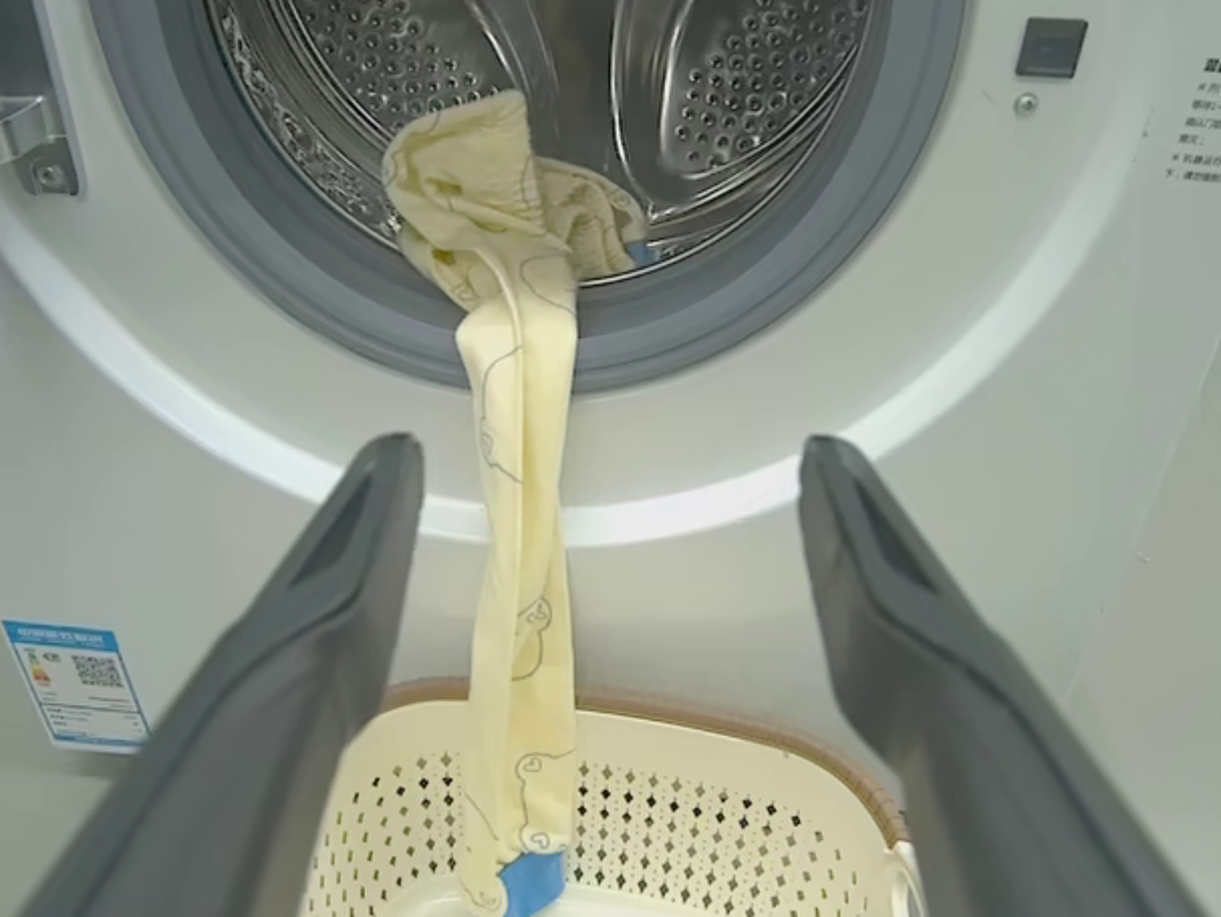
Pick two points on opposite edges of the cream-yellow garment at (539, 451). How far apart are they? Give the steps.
Physical span ≈ 35.6 cm
Edges: (501, 92), (575, 777)
Span in the image = √((575 - 501)² + (777 - 92)²) = 689 px
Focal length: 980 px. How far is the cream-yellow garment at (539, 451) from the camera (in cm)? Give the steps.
Distance from the camera = focal length × physical span / span in the image = 980 × 35.6 / 689 = 50.6 cm
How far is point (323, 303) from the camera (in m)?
0.44
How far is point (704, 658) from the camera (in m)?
0.51
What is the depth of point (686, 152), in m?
0.46
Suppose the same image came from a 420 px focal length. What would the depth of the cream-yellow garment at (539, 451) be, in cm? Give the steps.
Distance from the camera = focal length × physical span / span in the image = 420 × 35.6 / 689 = 21.7 cm
